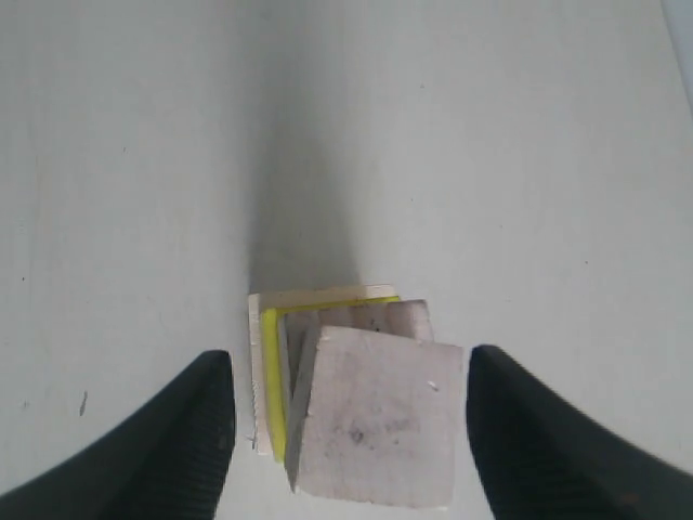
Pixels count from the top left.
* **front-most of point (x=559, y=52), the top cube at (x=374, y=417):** The top cube at (x=374, y=417)
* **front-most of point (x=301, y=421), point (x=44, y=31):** Point (x=301, y=421)
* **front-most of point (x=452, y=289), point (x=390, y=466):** Point (x=390, y=466)
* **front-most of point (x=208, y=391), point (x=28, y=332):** Point (x=208, y=391)
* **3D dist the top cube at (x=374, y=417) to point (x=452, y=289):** 25.3 centimetres
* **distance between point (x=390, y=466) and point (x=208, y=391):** 5.7 centimetres
